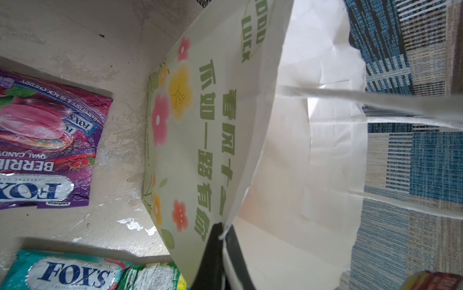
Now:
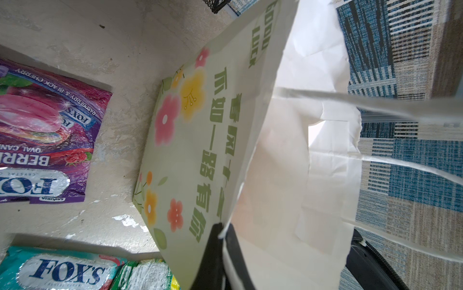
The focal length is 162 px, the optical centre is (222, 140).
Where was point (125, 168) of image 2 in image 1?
[127, 171]
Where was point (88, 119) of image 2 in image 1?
[90, 125]
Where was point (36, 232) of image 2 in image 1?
[44, 236]
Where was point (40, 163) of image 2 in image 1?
[45, 169]
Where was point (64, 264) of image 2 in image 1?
[70, 267]
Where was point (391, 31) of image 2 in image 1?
[400, 17]
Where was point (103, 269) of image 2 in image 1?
[108, 272]
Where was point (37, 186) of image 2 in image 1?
[42, 191]
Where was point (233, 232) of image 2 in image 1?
on the gripper
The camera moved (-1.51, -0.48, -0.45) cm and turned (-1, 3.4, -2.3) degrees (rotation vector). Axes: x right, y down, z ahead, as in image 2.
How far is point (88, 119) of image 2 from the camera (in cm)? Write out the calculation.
In image 1: (90, 125)
Lens distortion: small
With the camera's turn undone = (90, 125) rotated by (1, -3.4, 2.3) degrees = (74, 115)
Disparity in x = 74 - 88 = -14 px
Pixels from centre = 74 - 222 = -148 px
Depth = (focal length · move right - pixels from centre · move ahead) / disparity = (162 · (-1.51) - (-148) · (-0.45)) / (-14) = (-244.62 - 66.6) / (-14) = -311.22 / (-14) = 22.2 cm
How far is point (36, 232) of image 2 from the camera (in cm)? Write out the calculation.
In image 1: (44, 236)
Lens distortion: small, but non-square pixels can throw off triangulation
Depth ≈ 20.7 cm
